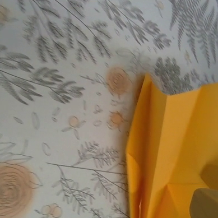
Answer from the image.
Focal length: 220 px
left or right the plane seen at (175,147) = Right
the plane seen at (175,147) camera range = 206 mm
